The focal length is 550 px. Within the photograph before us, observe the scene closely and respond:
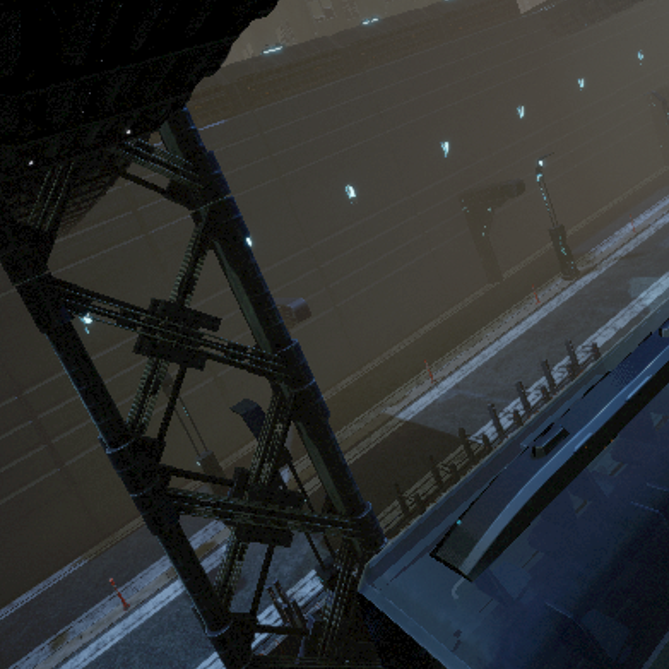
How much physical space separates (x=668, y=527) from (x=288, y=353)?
4.99 m

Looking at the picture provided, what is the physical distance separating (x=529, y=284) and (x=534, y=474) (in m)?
21.5

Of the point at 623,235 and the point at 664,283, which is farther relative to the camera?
the point at 623,235

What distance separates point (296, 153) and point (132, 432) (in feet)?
55.9

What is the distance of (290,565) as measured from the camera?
14.6 metres

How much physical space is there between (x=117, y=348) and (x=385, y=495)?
10.6 metres

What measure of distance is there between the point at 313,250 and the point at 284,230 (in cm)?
155

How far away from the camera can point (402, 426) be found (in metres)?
18.7

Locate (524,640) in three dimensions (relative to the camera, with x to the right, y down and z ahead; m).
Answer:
(2.19, 3.50, 6.78)

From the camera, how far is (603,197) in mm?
32993

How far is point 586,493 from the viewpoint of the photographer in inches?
301

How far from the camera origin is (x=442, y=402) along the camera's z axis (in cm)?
1905

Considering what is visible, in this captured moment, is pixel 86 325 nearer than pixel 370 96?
Yes

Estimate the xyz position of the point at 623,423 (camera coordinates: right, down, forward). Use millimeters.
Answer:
(3335, 993, 6535)

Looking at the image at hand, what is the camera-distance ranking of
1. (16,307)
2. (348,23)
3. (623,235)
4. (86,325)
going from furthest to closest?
(348,23) → (623,235) → (86,325) → (16,307)

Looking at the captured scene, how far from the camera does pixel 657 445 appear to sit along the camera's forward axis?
317 inches

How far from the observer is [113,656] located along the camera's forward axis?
14.2m

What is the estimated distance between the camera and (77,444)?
1899 centimetres

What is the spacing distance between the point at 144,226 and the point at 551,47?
983 inches

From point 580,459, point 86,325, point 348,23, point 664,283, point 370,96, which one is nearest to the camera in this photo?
point 580,459

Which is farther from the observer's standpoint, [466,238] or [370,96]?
[466,238]

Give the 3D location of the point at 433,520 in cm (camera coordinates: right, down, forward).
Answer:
(229, 426, 1329)

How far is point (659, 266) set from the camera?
22.1 m
